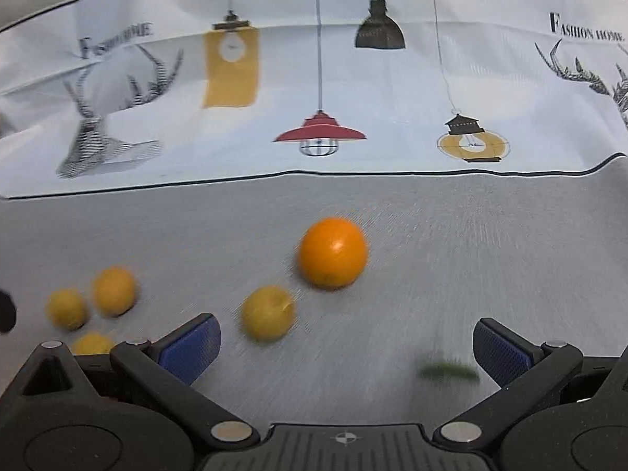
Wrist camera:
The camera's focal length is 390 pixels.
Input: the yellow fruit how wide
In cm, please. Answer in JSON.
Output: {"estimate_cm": 2.9}
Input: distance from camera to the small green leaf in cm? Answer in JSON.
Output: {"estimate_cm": 17.4}
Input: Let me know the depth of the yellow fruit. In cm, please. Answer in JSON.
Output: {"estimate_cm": 18.5}
